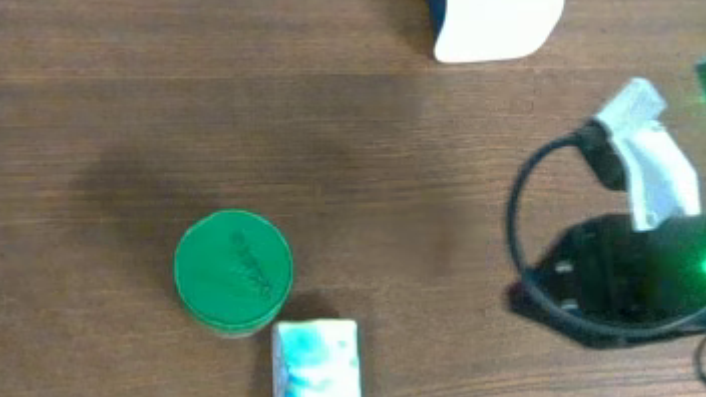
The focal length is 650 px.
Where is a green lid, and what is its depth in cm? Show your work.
Position in the image: (233, 265)
Edge pixels: (233, 211), (233, 333)
Apparent size = 333 − 211 = 122 px
Physical size ≈ 6.9 cm
Depth = focal length × physical size / apparent size = 650 × 6.9 / 122 = 36.8 cm
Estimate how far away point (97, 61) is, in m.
0.45
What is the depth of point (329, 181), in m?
0.47
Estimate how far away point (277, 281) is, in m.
0.37
